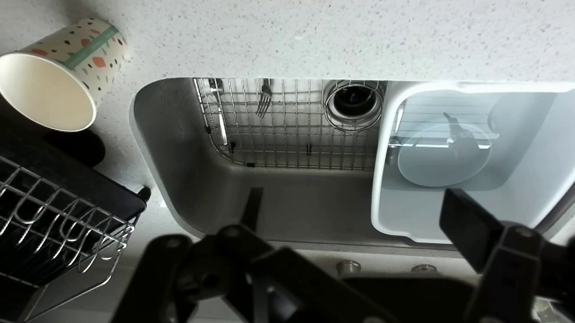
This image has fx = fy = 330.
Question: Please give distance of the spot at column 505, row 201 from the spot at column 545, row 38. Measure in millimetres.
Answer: 428 mm

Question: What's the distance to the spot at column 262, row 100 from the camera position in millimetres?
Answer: 688 mm

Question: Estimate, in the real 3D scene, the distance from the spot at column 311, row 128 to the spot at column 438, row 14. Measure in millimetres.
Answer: 431 mm

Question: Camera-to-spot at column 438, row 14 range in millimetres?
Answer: 337 mm

